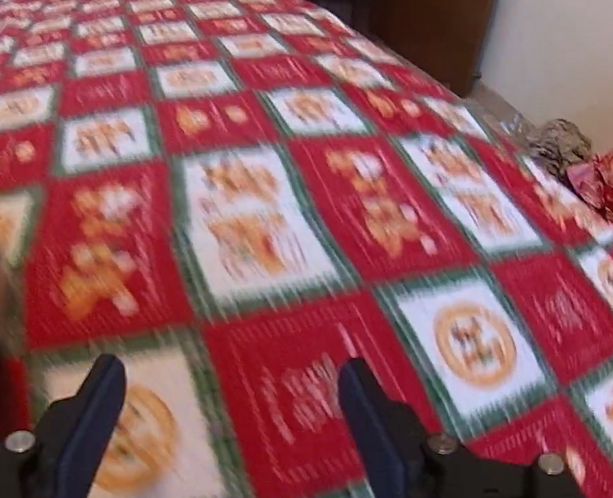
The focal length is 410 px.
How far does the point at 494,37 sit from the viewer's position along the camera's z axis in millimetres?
1776

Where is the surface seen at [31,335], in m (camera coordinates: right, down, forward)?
(-0.144, 0.046, 0.175)

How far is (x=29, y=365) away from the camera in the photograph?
0.537ft

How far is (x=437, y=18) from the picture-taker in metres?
1.99

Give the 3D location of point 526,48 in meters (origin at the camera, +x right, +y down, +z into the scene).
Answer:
(1.150, -0.978, 1.620)

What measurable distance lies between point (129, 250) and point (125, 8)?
0.62 metres

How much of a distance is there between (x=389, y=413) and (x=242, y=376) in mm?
108

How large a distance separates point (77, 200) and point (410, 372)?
241 mm

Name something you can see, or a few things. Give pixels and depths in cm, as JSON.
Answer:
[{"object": "bare bedspread", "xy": [306, 219], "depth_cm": 26.1}]

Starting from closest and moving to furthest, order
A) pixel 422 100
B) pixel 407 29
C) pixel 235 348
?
pixel 235 348 → pixel 422 100 → pixel 407 29

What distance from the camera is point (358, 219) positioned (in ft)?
0.88

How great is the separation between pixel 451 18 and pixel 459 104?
1.92 m

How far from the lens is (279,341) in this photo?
0.651 feet

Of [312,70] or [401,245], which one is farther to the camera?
[312,70]

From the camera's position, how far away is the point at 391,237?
0.857ft

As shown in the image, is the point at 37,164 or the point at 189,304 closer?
the point at 189,304

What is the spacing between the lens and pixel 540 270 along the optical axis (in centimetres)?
26.6

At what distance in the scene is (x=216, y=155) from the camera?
29.9 centimetres
